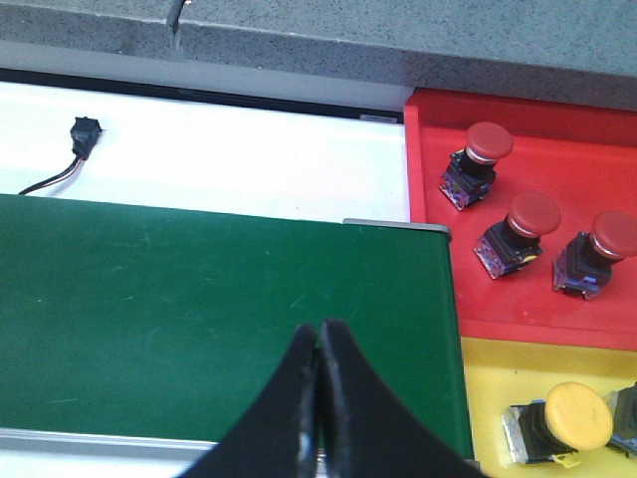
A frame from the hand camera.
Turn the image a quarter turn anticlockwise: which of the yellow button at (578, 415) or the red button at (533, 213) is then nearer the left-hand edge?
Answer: the red button
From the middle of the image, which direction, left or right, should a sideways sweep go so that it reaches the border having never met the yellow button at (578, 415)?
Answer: left
